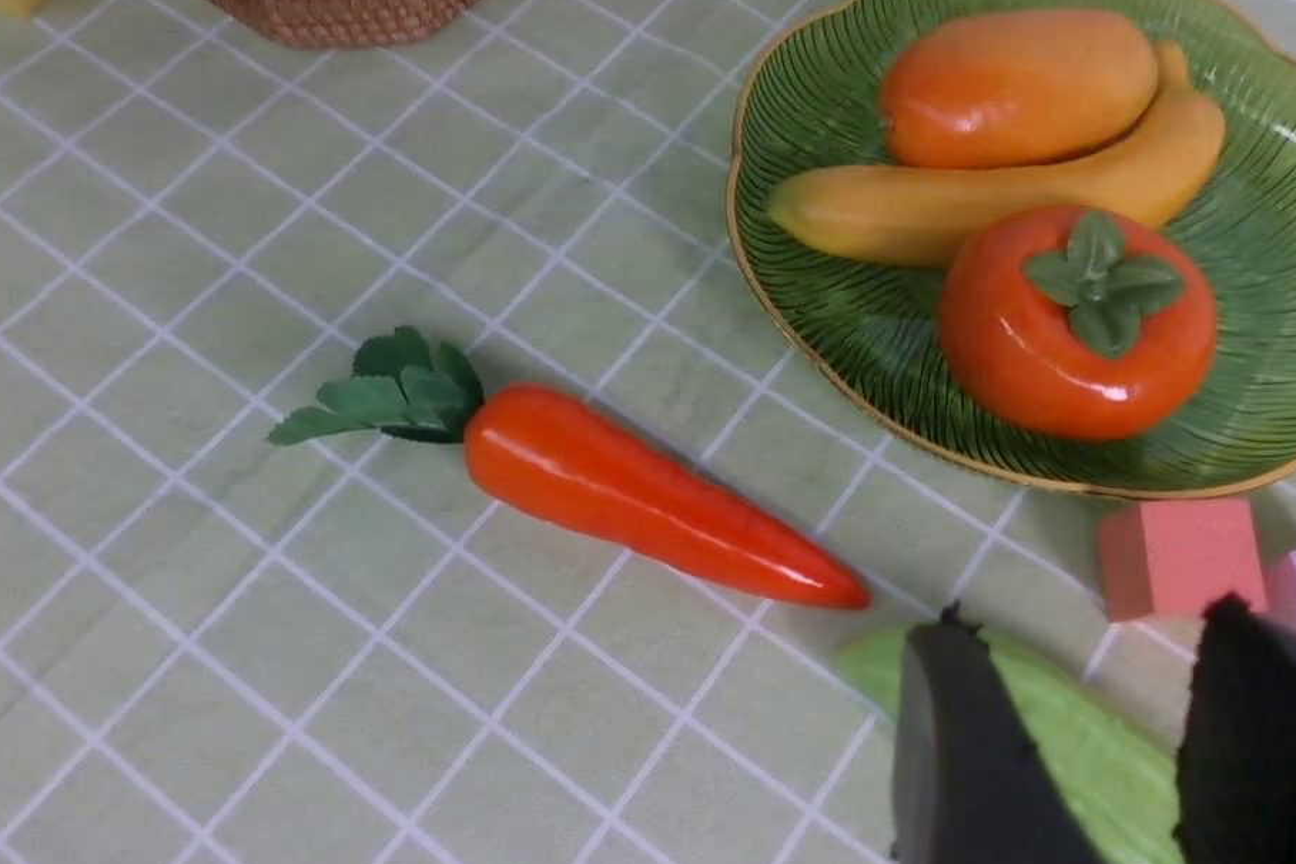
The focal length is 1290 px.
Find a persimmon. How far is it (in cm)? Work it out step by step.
Pixel: (1077, 322)
Edge pixels: (1041, 432), (1113, 216)
Size in the image = √((1113 − 1041)² + (432 − 216)²) = 228 px
Physical size ≈ 7.3 cm
Distance from the camera = focal length × physical size / size in the image = 1290 × 7.3 / 228 = 41.3 cm
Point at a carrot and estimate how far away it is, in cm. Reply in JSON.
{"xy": [558, 462], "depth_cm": 42.3}
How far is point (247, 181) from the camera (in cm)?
52.5
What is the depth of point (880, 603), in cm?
43.5
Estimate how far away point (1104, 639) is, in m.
0.429
